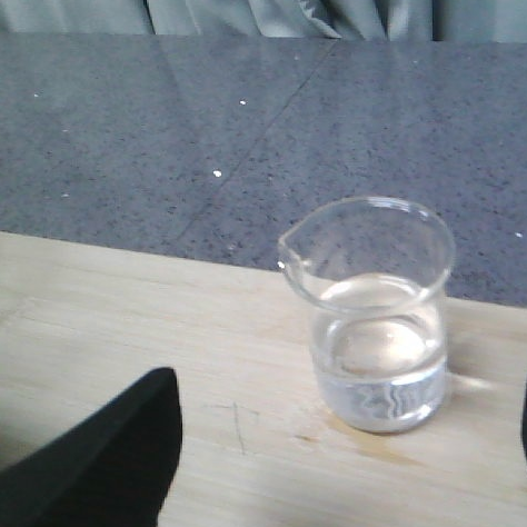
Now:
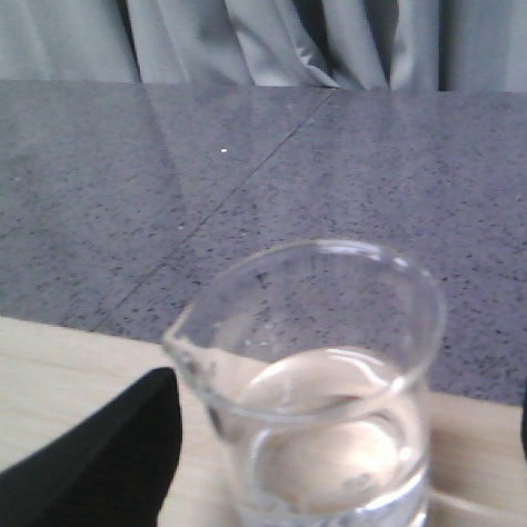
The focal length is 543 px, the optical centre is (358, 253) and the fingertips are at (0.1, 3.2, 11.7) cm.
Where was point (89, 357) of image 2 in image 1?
[171, 273]
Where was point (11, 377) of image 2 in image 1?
[117, 289]
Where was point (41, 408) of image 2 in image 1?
[146, 309]
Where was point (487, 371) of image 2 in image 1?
[472, 283]
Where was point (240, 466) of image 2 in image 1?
[319, 343]
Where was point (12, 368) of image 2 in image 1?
[116, 283]
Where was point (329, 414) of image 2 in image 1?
[378, 313]
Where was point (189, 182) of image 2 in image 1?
[217, 133]
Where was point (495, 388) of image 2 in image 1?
[478, 294]
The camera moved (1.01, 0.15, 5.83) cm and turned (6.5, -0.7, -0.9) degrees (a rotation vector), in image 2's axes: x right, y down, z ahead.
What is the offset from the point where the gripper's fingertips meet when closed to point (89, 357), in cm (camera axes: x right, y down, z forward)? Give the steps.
In image 1: (171, 273)
Lens distortion: small
With the camera's turn undone = (171, 273) rotated by (-6.5, 0.7, 0.9) degrees = (176, 332)
Parallax in x = 176 - 89 = 87 px
Pixels from centre = 176 - 358 = -182 px
Depth = (focal length * move right - pixels from centre * move ahead) / parallax = (543 * 1.01 - (-182) * 5.83) / 87 = (548.43 - (-1061.06)) / 87 = 1609.49 / 87 = 18.5 cm
Right of the camera = (x - centre x) * depth / focal length = (89 - 358) * 18.5 / 543 = -9.2 cm
Down from the camera = (y - centre y) * depth / focal length = (357 - 253) * 18.5 / 543 = 3.5 cm
Offset = (right, down, depth) - fingertips = (-9.2, 3.5, 18.5) - (0.1, 3.2, 11.7) = (-9.3, 0.3, 6.8) cm
Would closing now pinch that exact spot? no
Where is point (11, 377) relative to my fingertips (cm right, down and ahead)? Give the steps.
In image 1: (117, 289)
Lens distortion: small
With the camera's turn undone = (117, 289) rotated by (-6.5, 0.7, 0.9) degrees = (121, 347)
Parallax in x = 121 - 11 = 110 px
Pixels from centre = 121 - 358 = -237 px
Depth = (focal length * move right - pixels from centre * move ahead) / parallax = (543 * 1.01 - (-237) * 5.83) / 110 = (548.43 - (-1381.71)) / 110 = 1930.14 / 110 = 17.5 cm
Right of the camera = (x - centre x) * depth / focal length = (11 - 358) * 17.5 / 543 = -11.2 cm
Down from the camera = (y - centre y) * depth / focal length = (377 - 253) * 17.5 / 543 = 4.0 cm
Offset = (right, down, depth) - fingertips = (-11.2, 4.0, 17.5) - (0.1, 3.2, 11.7) = (-11.3, 0.8, 5.8) cm
Would closing now pinch that exact spot? no
